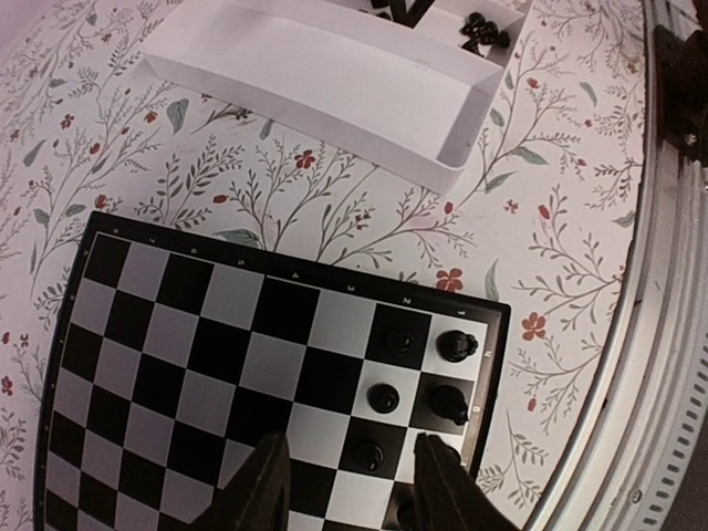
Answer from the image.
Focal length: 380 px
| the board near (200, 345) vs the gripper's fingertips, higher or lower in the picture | higher |
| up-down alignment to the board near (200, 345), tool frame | 0.042 m down |
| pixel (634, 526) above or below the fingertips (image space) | below |
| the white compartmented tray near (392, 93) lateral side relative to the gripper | right |
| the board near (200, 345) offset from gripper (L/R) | 0.086 m to the left |
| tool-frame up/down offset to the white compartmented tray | 0.087 m up |
